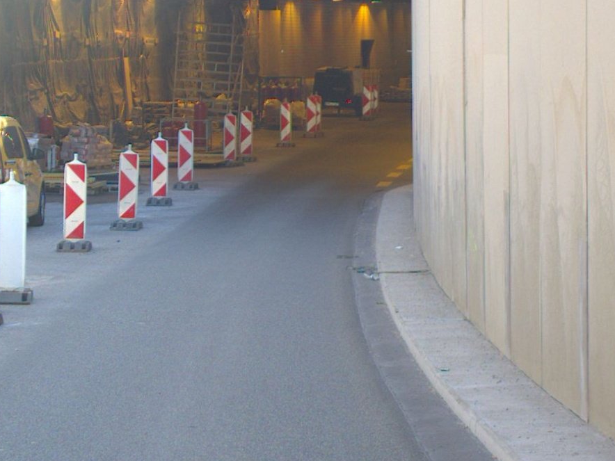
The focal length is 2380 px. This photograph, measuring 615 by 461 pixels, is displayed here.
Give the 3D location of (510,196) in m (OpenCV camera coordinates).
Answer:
(1.59, -0.26, 18.78)

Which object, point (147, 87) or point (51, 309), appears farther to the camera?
point (147, 87)

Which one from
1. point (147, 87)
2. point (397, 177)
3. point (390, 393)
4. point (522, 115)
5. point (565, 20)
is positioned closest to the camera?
point (565, 20)

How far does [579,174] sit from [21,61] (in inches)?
1426

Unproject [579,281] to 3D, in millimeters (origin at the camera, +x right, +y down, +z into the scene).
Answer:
(1638, 301, 14457)

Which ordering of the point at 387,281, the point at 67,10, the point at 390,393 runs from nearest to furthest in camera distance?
the point at 390,393
the point at 387,281
the point at 67,10

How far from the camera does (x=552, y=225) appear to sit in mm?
15859

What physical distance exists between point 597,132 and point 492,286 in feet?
24.7

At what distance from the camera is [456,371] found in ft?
55.8

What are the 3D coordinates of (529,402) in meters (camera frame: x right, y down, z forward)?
(1.37, 1.05, 14.77)

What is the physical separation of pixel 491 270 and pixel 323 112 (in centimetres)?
5301

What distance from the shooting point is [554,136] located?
15755mm

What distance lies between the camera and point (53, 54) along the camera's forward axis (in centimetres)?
5343

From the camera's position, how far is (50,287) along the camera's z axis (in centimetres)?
2409

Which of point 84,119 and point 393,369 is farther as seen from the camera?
point 84,119

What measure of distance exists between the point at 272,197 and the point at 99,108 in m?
15.4

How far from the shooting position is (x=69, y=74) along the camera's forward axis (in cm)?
5510

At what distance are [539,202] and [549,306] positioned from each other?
89cm

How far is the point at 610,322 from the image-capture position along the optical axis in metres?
13.3

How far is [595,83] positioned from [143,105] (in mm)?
51192

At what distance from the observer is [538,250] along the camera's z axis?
1694 cm

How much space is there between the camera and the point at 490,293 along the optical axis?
21.3m

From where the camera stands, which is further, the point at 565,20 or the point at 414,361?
the point at 414,361
